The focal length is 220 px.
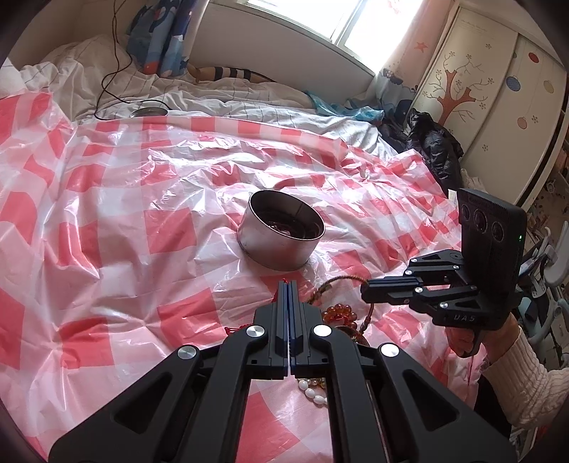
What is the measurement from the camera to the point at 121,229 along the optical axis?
179 millimetres

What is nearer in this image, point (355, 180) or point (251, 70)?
point (355, 180)

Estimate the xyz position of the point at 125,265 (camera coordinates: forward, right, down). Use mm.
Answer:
(168, -149, 31)

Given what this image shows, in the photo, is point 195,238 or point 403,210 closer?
point 195,238

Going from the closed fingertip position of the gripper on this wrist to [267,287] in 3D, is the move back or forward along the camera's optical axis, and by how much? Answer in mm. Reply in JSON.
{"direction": "forward", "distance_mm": 89}

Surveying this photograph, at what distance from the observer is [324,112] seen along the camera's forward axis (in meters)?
0.928

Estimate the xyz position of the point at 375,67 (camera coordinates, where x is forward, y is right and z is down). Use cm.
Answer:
(107.1, 62.7, -111.0)

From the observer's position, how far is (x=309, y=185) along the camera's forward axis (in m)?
0.444

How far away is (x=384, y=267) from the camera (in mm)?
334

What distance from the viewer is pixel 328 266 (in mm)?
279

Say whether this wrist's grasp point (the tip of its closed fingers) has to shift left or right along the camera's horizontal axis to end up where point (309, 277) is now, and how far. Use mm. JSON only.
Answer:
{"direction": "right", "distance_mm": 32}

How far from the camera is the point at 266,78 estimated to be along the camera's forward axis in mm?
881

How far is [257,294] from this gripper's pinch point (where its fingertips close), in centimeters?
8.3

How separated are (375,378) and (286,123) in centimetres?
73.8

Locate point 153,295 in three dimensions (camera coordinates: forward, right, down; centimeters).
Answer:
(17.3, -11.9, 5.8)

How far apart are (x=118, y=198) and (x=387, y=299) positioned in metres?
0.297

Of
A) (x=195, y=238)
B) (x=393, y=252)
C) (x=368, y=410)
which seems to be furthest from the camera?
(x=393, y=252)

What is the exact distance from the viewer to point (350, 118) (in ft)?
3.142

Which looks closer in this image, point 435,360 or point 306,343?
point 306,343

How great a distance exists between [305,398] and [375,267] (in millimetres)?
234

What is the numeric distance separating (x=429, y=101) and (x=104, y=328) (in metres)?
2.117

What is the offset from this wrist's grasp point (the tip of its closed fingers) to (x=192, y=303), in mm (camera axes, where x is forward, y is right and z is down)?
(47, -80, 28)

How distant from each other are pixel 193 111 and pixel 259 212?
431 mm

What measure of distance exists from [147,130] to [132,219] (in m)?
0.278

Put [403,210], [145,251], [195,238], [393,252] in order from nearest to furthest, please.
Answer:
[145,251]
[195,238]
[393,252]
[403,210]

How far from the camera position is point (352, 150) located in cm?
71.1

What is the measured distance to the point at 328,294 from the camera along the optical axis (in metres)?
0.242
